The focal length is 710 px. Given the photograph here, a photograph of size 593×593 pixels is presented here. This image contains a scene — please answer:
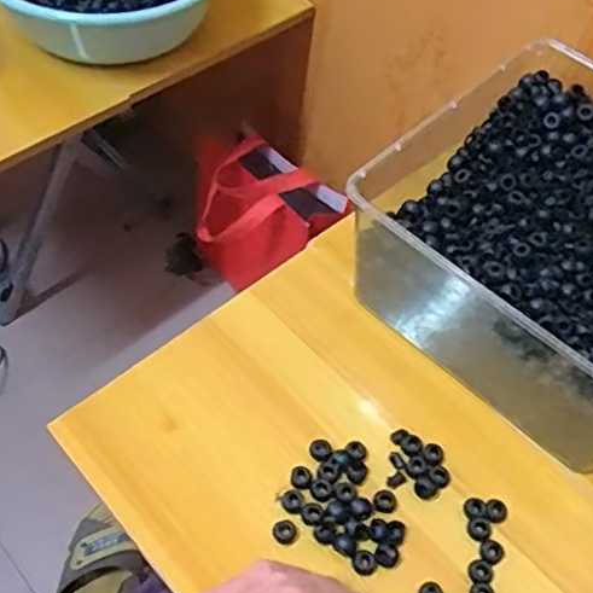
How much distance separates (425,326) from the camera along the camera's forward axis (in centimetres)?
59.7

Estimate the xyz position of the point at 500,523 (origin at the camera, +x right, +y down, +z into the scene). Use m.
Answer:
(0.160, 0.179, 0.570)

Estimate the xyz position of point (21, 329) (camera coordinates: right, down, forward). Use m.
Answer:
(-0.457, 0.055, 1.162)

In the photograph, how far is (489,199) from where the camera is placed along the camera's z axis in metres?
0.668

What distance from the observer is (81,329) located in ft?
3.805

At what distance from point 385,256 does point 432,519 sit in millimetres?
213

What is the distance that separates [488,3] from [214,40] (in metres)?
0.314

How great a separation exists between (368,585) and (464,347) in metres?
0.200

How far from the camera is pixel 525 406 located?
58.5 centimetres

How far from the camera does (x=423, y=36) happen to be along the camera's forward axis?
0.842 m

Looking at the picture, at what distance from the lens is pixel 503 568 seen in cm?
54.9

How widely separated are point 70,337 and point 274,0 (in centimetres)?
61.3

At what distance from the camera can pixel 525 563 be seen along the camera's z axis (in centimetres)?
55.8

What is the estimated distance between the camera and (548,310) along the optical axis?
23.71 inches

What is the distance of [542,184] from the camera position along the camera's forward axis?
26.19 inches

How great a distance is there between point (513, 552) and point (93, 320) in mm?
805

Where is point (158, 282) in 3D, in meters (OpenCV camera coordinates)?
(-0.242, -0.025, 1.243)
